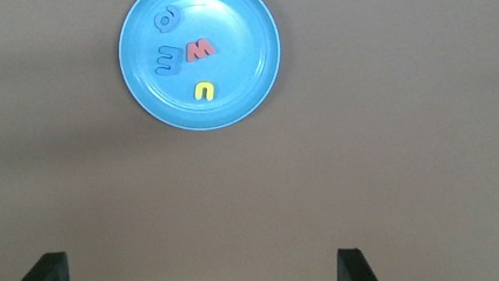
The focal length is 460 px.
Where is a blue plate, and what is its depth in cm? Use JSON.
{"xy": [244, 42], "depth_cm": 57.9}
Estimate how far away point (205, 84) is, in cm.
58.5
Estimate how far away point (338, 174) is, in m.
0.636
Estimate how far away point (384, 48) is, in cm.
59.9
